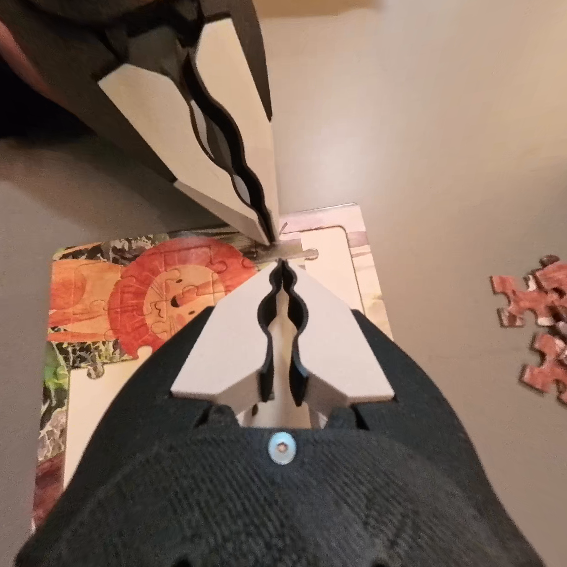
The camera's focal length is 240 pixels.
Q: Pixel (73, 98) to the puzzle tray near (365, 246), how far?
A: The puzzle tray near (365, 246) lies at a distance from pixel (73, 98) of about 157 mm.
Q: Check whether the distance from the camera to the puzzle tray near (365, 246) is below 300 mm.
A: Yep.
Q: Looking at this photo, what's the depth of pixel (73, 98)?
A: From the viewpoint of this photo, pixel (73, 98) is 87 mm away.
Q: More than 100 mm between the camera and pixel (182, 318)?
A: Yep.
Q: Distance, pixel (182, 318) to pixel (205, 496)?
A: Pixel (182, 318) and pixel (205, 496) sit about 122 mm from each other.
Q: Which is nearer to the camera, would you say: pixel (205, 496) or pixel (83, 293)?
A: Depth-wise, of pixel (205, 496) and pixel (83, 293), the nearer is pixel (205, 496).
